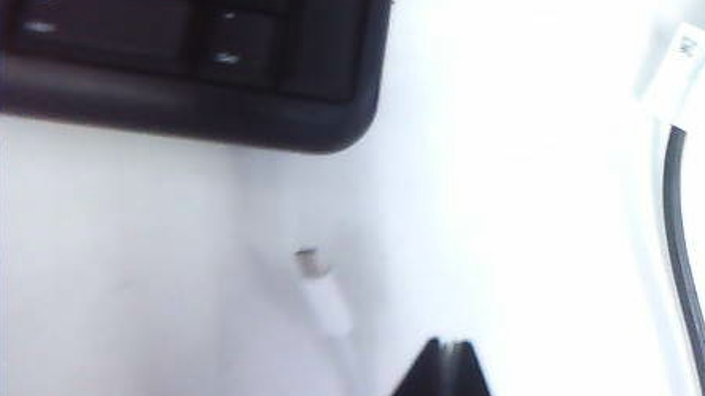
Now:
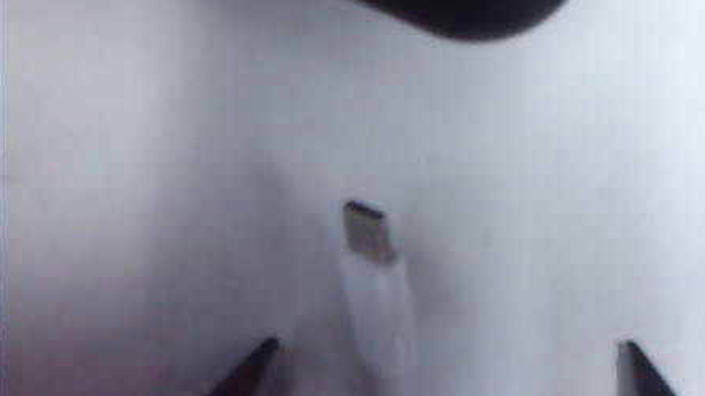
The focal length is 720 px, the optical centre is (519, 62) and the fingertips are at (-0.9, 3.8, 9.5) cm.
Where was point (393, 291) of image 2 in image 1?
[329, 289]
